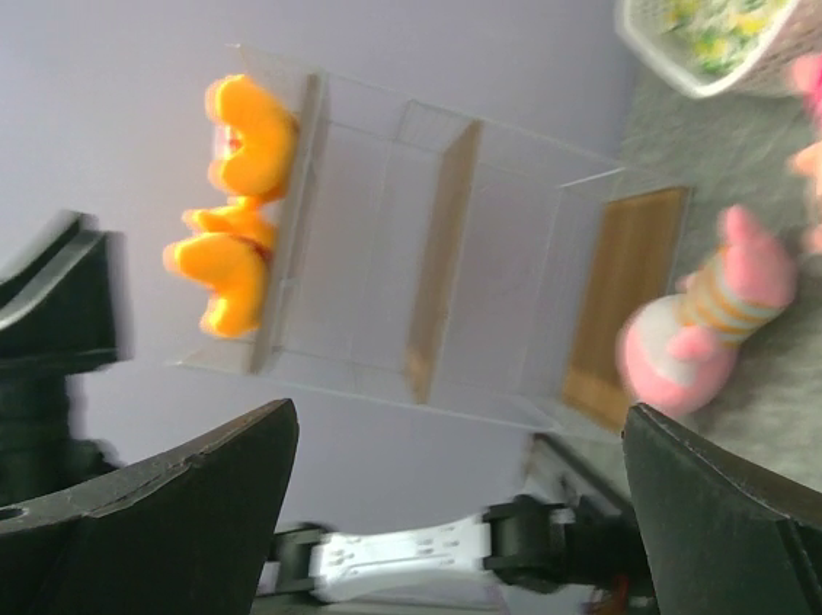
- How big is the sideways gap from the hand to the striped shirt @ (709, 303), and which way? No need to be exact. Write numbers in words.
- nineteen centimetres to the right
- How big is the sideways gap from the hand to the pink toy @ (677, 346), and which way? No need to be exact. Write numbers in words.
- seventeen centimetres to the right
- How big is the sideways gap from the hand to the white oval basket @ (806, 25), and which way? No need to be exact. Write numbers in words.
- twenty-five centimetres to the right
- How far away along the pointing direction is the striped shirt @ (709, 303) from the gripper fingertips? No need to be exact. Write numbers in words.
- twenty-three centimetres
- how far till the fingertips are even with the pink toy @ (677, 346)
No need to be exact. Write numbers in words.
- twenty-two centimetres
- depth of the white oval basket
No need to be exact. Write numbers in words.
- forty-two centimetres
